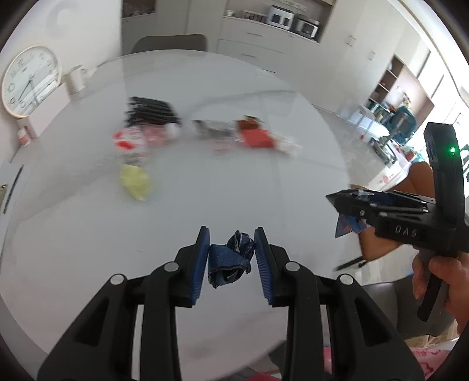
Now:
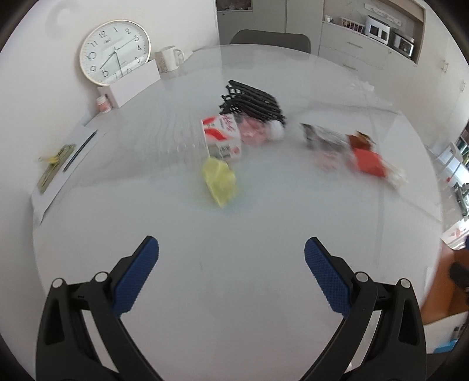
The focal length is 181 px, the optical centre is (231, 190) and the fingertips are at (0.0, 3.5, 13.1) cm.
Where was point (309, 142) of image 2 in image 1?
[202, 134]
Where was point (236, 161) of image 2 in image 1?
[146, 163]
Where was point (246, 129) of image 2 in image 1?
[148, 136]
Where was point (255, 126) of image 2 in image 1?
[155, 131]
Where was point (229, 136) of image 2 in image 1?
[136, 144]
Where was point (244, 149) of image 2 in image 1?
[150, 152]
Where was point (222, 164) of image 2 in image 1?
[135, 168]
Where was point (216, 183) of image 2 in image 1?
[133, 184]
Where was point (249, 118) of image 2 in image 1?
[150, 125]
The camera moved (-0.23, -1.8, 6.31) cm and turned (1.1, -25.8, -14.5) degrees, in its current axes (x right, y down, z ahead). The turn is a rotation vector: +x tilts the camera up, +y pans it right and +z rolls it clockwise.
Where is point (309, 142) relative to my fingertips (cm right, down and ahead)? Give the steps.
Match in image 1: (202, 134)
Lens distortion: small
Corrected for the turn = (202, 134) rotated by (-1.1, 25.8, 14.5) degrees = (300, 140)
Shift in x = 300 - 309 = -9 px, too small to triangulate
Estimated depth ≈ 29.4 cm
Right of the camera ≈ 14.0 cm
Down from the camera ≈ -8.6 cm
Offset = (right, down, depth) - fingertips = (14.0, -8.6, 29.4) - (0.0, 3.5, 13.1) = (14.0, -12.1, 16.3) cm
Between the fingers? no
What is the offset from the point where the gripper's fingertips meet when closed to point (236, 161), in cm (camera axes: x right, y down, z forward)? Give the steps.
Match in image 1: (146, 163)
Lens distortion: small
Corrected for the turn = (146, 163) rotated by (-1.1, 25.8, 14.5) degrees = (240, 160)
Shift in x = 240 - 236 = 4 px, too small to triangulate
Estimated depth ≈ 27.8 cm
Right of the camera = (x - centre x) · depth / focal length = (236 - 231) · 27.8 / 181 = 0.8 cm
Down from the camera = (y - centre y) · depth / focal length = (161 - 190) · 27.8 / 181 = -4.5 cm
Offset = (right, down, depth) - fingertips = (0.8, -4.5, 27.8) - (0.0, 3.5, 13.1) = (0.8, -8.0, 14.7) cm
Between the fingers? no
